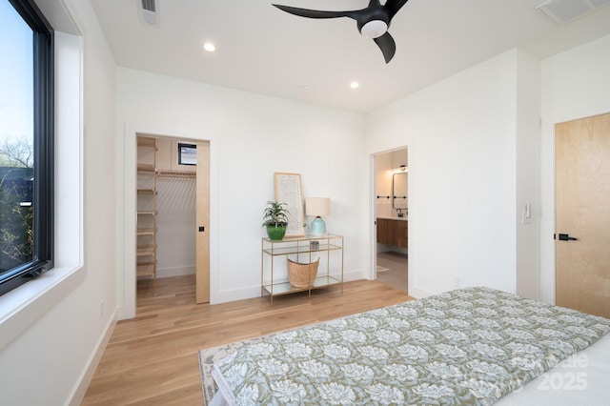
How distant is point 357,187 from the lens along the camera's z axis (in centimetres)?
439

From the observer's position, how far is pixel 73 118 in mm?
1679

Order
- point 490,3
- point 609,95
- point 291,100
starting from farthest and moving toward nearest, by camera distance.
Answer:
point 291,100 > point 609,95 > point 490,3

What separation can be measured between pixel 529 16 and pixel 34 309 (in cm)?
372

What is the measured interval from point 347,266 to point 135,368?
3008 mm

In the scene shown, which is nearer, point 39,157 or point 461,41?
point 39,157

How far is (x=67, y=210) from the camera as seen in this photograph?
1654 mm

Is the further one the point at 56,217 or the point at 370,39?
the point at 370,39

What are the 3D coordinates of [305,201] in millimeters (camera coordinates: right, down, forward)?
(7, -21, 3799)

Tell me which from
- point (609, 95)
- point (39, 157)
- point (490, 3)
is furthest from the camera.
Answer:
point (609, 95)

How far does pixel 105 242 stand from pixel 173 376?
1.37m

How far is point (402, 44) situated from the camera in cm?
251

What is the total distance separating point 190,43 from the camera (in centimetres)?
250

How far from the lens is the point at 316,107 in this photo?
4.06 m

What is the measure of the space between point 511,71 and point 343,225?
2744 mm

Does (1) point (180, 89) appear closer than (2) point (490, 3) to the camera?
No

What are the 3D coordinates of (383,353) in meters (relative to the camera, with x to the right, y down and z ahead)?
(0.34, 0.65, 1.14)

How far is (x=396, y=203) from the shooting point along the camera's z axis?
21.9ft

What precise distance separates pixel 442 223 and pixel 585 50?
211 centimetres

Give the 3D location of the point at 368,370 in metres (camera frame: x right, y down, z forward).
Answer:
(0.25, 0.65, 1.02)

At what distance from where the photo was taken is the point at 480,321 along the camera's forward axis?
56.2 inches

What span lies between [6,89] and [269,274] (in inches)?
119

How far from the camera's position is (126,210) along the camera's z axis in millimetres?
2930
